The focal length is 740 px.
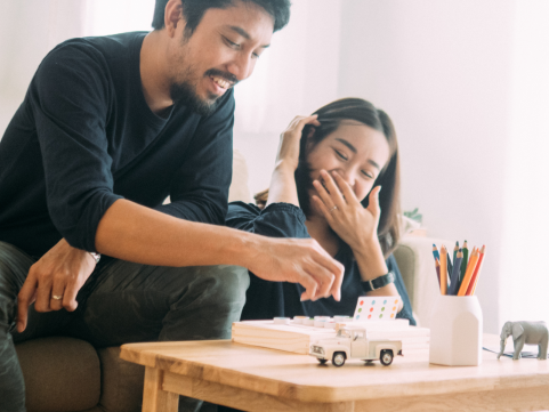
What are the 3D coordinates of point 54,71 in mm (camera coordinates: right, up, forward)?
(-393, 241, 1354)

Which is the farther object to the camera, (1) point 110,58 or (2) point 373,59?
(2) point 373,59

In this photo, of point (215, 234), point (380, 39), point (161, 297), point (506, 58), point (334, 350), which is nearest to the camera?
point (334, 350)

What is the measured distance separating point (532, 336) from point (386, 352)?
27 centimetres

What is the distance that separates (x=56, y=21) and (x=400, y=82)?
1.38 meters

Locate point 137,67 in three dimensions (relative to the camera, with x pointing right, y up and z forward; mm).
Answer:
(-271, 274, 1491)

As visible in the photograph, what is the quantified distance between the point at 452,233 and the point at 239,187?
1003 mm

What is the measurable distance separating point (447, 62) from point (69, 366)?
78.0 inches

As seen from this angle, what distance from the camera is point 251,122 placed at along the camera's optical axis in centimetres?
312

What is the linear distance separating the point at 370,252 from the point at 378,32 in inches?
77.1

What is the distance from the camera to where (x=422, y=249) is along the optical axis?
1938 millimetres

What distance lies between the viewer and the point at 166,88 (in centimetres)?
150

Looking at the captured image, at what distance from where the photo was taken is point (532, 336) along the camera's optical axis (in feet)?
3.45

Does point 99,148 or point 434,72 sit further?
point 434,72

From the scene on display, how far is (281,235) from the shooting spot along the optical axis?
4.54ft

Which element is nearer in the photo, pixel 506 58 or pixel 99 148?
pixel 99 148

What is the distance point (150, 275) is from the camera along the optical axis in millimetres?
1410

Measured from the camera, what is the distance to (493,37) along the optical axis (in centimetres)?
265

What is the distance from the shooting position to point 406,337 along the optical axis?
1.02 m

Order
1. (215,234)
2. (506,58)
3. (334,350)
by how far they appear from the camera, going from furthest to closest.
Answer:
1. (506,58)
2. (215,234)
3. (334,350)

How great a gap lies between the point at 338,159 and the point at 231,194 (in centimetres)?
60

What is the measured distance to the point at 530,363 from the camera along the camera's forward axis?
101cm

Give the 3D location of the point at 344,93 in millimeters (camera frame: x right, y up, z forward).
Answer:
(320, 519, 3388)
